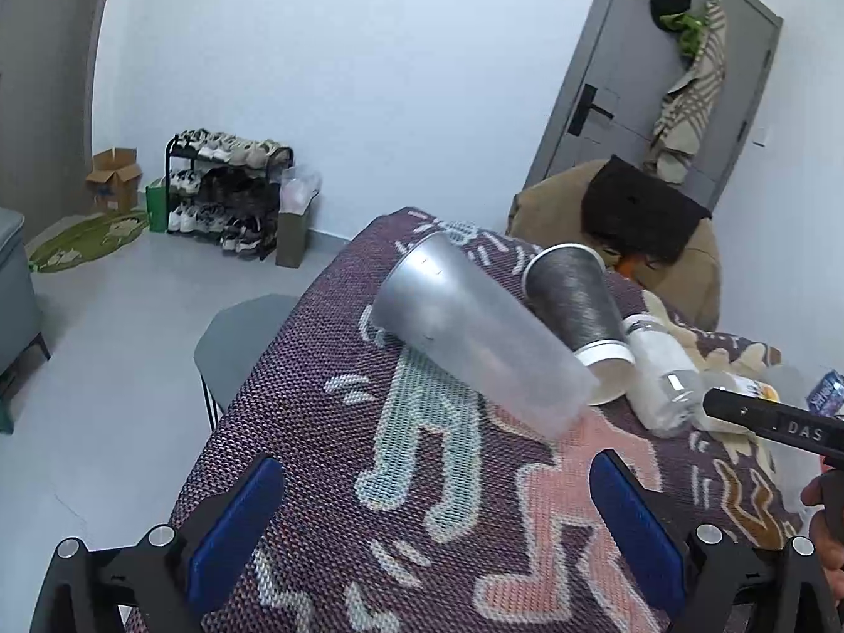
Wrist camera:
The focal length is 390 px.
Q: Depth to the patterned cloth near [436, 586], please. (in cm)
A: 16.5
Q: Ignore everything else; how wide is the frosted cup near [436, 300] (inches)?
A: 2.7
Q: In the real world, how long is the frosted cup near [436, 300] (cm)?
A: 15.2
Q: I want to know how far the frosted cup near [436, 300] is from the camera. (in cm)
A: 24.3
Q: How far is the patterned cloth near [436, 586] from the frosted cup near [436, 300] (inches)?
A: 6.6
